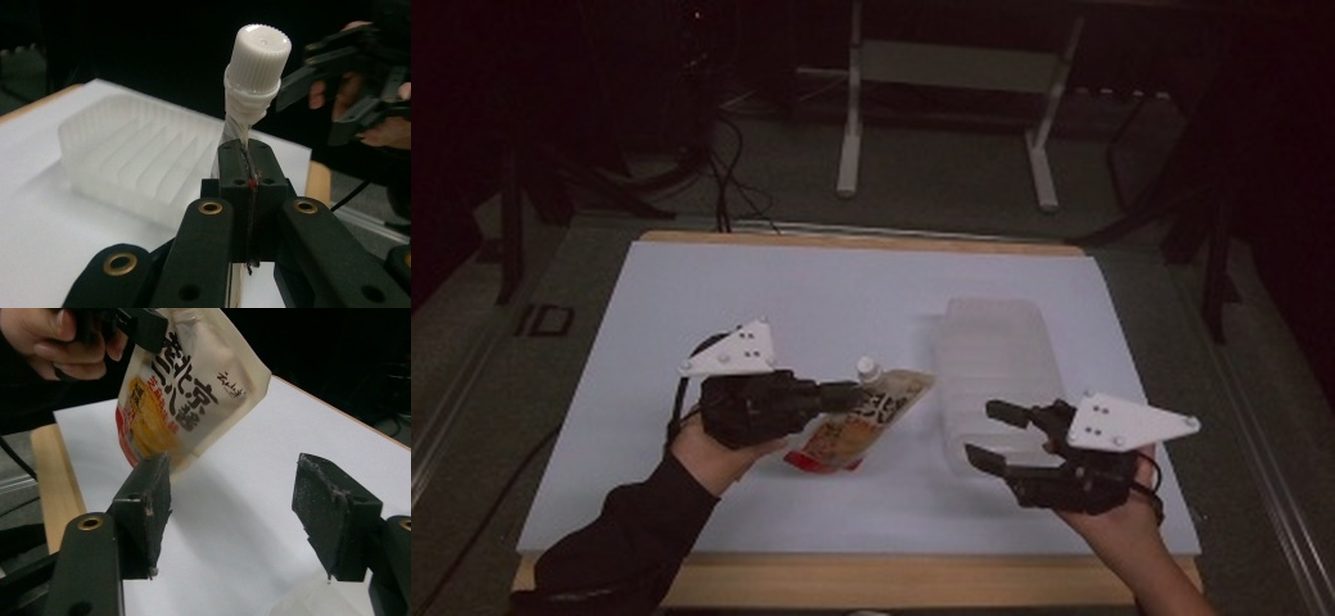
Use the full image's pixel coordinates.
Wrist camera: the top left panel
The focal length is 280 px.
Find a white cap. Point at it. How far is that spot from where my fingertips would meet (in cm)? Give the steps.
Where the fingertips would meet: pixel (239, 172), depth ≈ 11.4 cm
White cap: pixel (258, 54), depth ≈ 8.3 cm
Forward = object depth − fingertip depth = 8.3 − 11.4 = -3.1 cm
Right of the fingertips ≈ 0.3 cm
Down from the fingertips ≈ -3.7 cm
Total distance = √(forward² + right² + down²) = √((-3.1)² + 0.3² + (-3.7)²) = 4.8 cm
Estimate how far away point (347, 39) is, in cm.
24.9
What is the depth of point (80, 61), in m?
1.402
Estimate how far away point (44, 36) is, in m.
1.378
